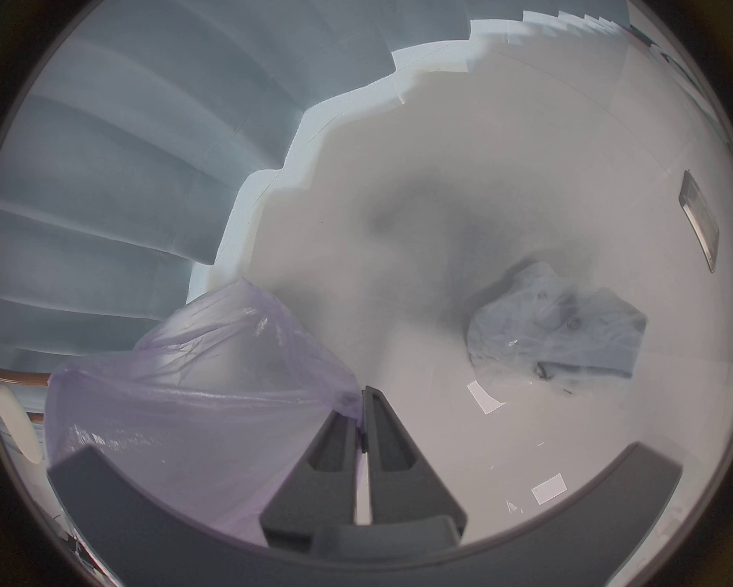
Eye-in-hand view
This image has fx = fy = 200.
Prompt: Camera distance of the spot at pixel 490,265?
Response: Approximately 155 millimeters.

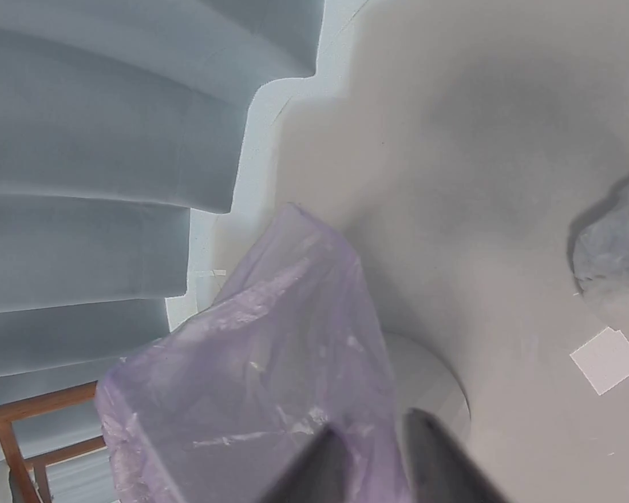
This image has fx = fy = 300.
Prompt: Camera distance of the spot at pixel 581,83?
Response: Approximately 161 millimeters.

